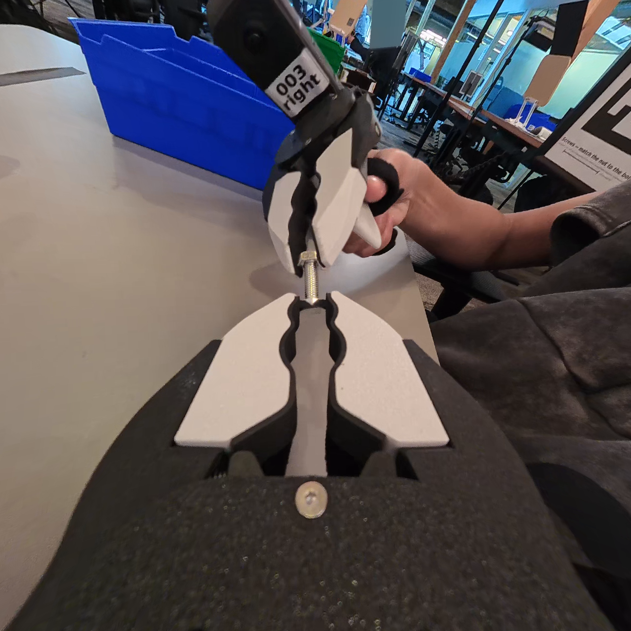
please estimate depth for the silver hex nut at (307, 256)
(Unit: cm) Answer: 13.9 cm
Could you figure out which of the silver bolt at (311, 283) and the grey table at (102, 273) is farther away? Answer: The grey table
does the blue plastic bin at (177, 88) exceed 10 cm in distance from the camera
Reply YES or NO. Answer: YES
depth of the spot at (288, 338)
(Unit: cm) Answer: 9.7 cm
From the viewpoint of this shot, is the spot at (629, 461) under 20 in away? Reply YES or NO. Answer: YES
